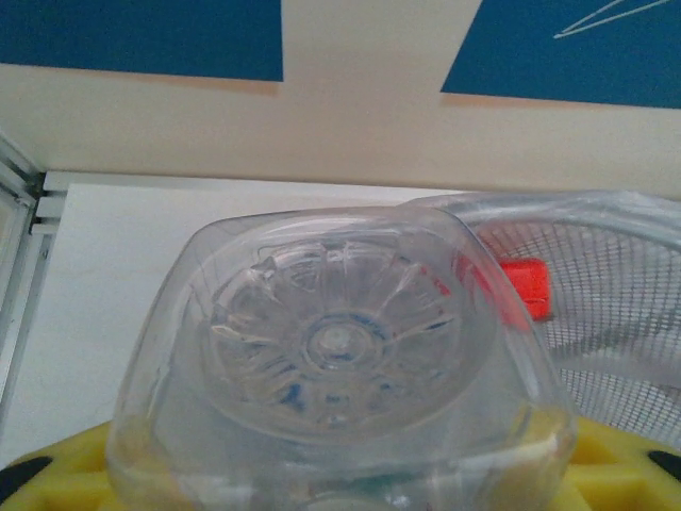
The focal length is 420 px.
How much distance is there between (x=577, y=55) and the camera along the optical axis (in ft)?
0.97

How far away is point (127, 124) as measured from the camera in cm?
35.9

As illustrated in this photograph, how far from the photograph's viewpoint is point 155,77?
0.31 metres

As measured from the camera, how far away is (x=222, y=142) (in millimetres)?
386

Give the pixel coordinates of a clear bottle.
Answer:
(336,351)

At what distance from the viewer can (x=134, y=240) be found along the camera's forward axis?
396 mm

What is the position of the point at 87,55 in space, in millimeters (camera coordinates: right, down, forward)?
(-177, -139, 290)

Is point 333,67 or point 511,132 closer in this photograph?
point 333,67

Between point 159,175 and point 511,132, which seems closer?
point 511,132

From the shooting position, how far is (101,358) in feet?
1.18

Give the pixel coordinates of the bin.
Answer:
(621, 266)

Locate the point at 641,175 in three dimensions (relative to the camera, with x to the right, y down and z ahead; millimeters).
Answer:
(324, -86, 447)

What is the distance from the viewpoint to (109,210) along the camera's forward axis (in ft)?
1.32

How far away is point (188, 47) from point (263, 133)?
0.10 meters

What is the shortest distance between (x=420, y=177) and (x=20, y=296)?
40.1cm

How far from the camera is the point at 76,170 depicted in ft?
1.40

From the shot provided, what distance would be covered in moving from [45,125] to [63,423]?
0.830 feet

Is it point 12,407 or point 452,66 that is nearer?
point 452,66

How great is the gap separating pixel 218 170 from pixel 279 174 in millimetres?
62
